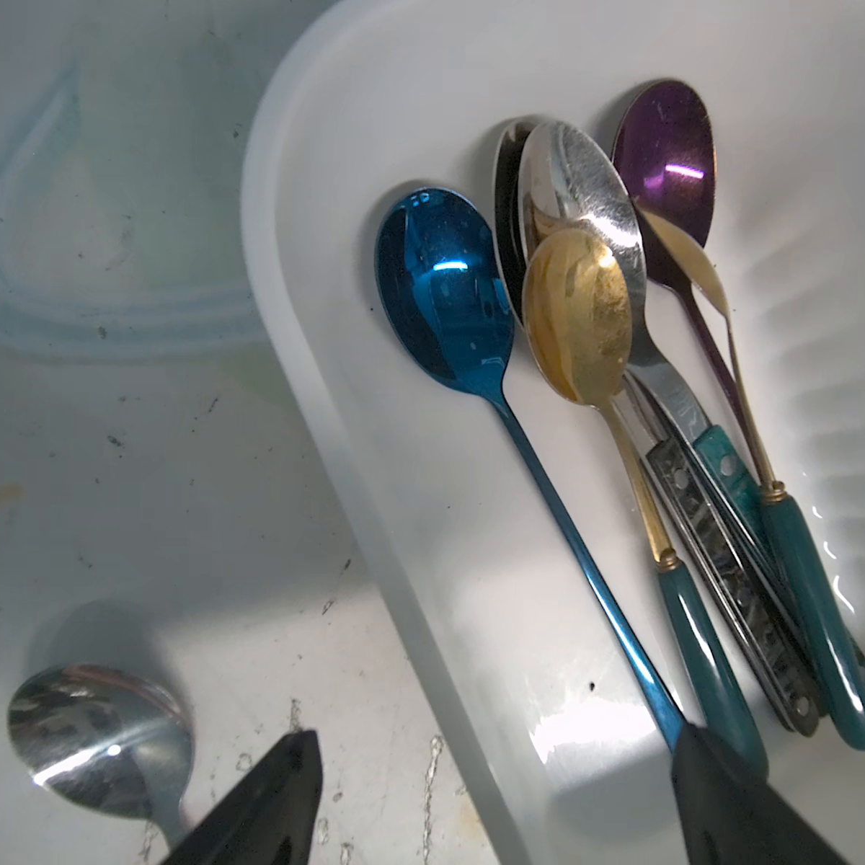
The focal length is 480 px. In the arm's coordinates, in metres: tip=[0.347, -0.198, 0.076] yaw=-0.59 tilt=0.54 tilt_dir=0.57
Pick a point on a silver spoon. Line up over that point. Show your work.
Silver spoon: at (101, 734)
Spot straight below the gripper: (455, 623)
Offset right in the picture: about -0.089 m
Offset up in the picture: about -0.014 m
Picture right, in the arm's axes = (cos(yaw), sin(yaw)) = (cos(-0.59), sin(-0.59)) = (0.831, -0.556)
Picture up, in the arm's axes = (-sin(yaw), cos(yaw)) = (0.556, 0.831)
Move = offset right * picture right + offset up * picture up = -0.089 * (0.831, -0.556) + (-0.014) * (0.556, 0.831) = (-0.082, 0.038) m
Goal = tip + move = (0.347, -0.198) + (-0.082, 0.038) = (0.265, -0.160) m
Length of the move = sqrt((-0.082)^2 + 0.038^2) = 0.090 m
Lined up before moving (within 0.02 m)? 0.090 >= 0.02, so no
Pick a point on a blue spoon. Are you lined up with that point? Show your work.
Blue spoon: at (447, 304)
Spot straight below the gripper: (455, 623)
Offset right in the picture: about -0.005 m
Offset up in the picture: about 0.089 m
Picture right, in the arm's axes = (cos(yaw), sin(yaw)) = (cos(-0.59), sin(-0.59)) = (0.831, -0.556)
Picture up, in the arm's axes = (-sin(yaw), cos(yaw)) = (0.556, 0.831)
Move = offset right * picture right + offset up * picture up = -0.005 * (0.831, -0.556) + 0.089 * (0.556, 0.831) = (0.045, 0.077) m
Goal = tip + move = (0.347, -0.198) + (0.045, 0.077) = (0.392, -0.121) m
Length of the move = sqrt(0.045^2 + 0.077^2) = 0.089 m
Lined up (within 0.02 m)? 0.089 >= 0.02, so no
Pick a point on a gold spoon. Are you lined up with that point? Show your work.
Gold spoon: at (577, 311)
Spot straight below the gripper: (455, 623)
Offset right in the picture: about 0.030 m
Offset up in the picture: about 0.087 m
Picture right, in the arm's axes = (cos(yaw), sin(yaw)) = (cos(-0.59), sin(-0.59)) = (0.831, -0.556)
Picture up, in the arm's axes = (-sin(yaw), cos(yaw)) = (0.556, 0.831)
Move = offset right * picture right + offset up * picture up = 0.030 * (0.831, -0.556) + 0.087 * (0.556, 0.831) = (0.073, 0.056) m
Goal = tip + move = (0.347, -0.198) + (0.073, 0.056) = (0.420, -0.142) m
Length of the move = sqrt(0.073^2 + 0.056^2) = 0.092 m
Lined up (within 0.02 m)? 0.092 >= 0.02, so no
